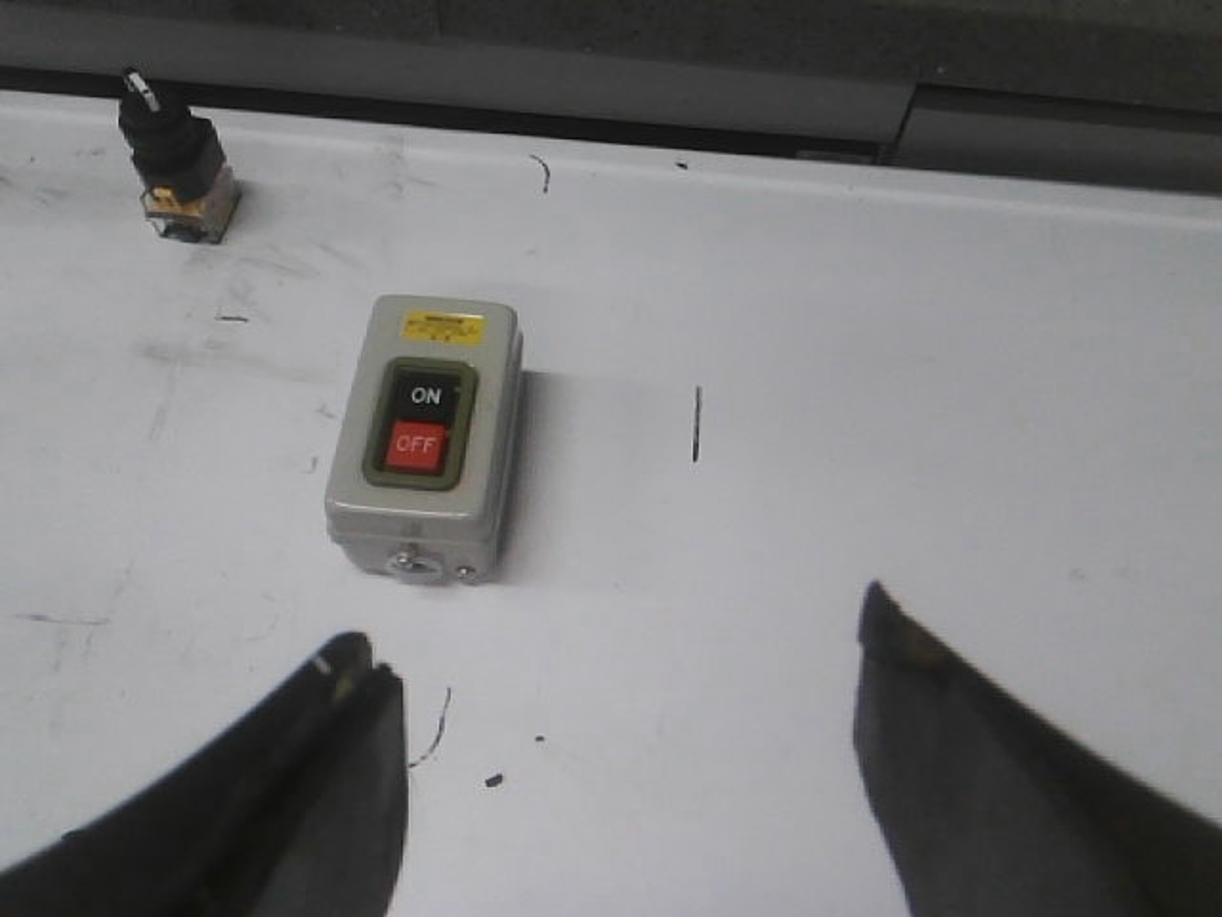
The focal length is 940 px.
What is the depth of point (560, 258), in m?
0.44
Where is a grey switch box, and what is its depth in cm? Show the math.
Position in the image: (426, 434)
Opposite edges: (404, 579), (445, 301)
Span in the image = sqrt((445 - 404)^2 + (579 - 301)^2) = 281 px
True span: about 10.5 cm
Distance = focal length * true span / span in the image = 940 * 10.5 / 281 = 35.1 cm
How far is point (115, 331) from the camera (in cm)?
40.6
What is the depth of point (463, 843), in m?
0.30
